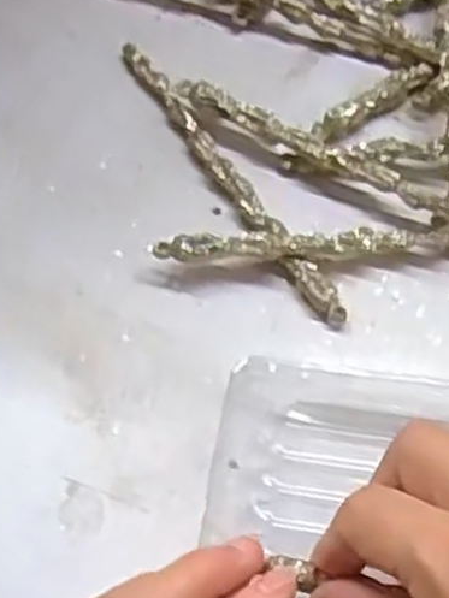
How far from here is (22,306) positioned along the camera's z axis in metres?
0.369

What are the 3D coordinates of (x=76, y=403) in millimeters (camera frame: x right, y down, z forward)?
(-57, 41, 352)

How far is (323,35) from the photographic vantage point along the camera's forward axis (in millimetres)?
410

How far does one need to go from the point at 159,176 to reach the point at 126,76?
5.0cm

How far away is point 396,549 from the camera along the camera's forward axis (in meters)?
0.243

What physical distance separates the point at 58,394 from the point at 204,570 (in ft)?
0.368

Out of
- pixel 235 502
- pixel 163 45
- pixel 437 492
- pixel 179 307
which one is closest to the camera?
pixel 437 492

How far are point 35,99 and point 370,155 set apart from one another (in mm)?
145

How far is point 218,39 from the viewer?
1.367ft

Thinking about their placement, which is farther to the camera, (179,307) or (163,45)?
(163,45)

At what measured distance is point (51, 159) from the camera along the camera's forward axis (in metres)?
0.396

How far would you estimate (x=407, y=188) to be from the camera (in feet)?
1.194

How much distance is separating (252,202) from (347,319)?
0.062 meters

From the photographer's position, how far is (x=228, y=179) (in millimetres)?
380

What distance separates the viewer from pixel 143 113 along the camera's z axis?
1.319 feet

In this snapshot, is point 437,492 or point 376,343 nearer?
point 437,492

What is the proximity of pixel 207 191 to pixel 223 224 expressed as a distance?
0.016 meters

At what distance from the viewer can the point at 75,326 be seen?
0.365m

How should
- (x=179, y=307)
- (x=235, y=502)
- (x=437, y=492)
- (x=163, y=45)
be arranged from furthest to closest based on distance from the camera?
(x=163, y=45)
(x=179, y=307)
(x=235, y=502)
(x=437, y=492)

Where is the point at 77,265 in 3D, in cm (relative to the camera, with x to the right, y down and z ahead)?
(-5.9, -1.3, 37.6)

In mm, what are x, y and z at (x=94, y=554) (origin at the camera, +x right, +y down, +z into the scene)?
(-48, 94, 332)

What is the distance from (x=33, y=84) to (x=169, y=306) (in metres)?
0.119

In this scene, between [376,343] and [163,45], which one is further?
[163,45]
